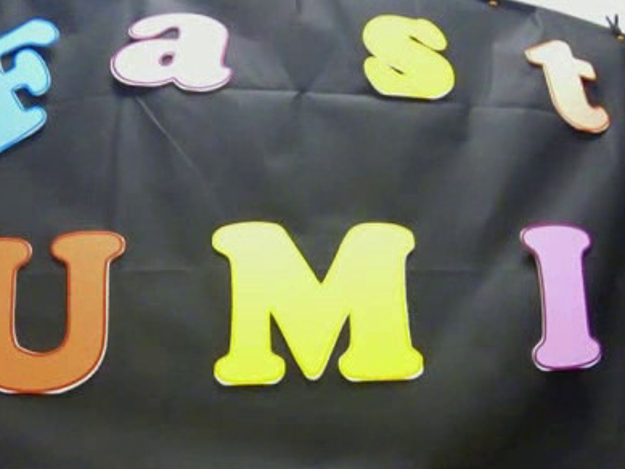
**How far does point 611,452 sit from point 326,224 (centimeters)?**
about 70.5 centimetres

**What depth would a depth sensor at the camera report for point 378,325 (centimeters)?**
about 79.6 centimetres

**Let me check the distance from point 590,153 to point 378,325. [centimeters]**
about 59.6 centimetres

